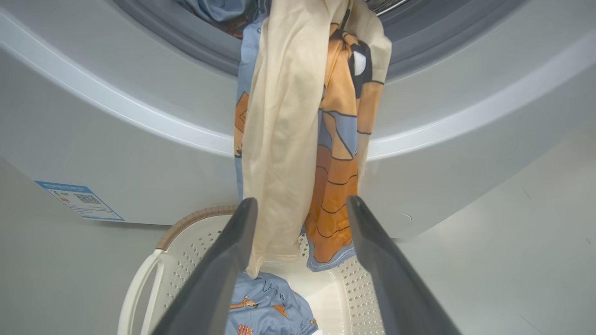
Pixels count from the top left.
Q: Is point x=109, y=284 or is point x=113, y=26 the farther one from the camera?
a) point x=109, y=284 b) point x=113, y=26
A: a
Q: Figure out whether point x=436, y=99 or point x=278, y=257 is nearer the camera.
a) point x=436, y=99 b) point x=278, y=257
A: a
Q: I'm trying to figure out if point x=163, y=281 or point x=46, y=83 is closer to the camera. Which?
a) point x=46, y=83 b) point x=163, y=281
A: a
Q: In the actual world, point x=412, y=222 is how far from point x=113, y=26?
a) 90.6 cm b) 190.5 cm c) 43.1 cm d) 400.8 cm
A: c
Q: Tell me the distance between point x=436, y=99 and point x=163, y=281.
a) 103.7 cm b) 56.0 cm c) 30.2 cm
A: c
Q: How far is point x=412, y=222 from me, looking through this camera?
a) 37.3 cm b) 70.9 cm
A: a
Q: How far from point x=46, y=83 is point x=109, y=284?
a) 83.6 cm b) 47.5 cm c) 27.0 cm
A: c
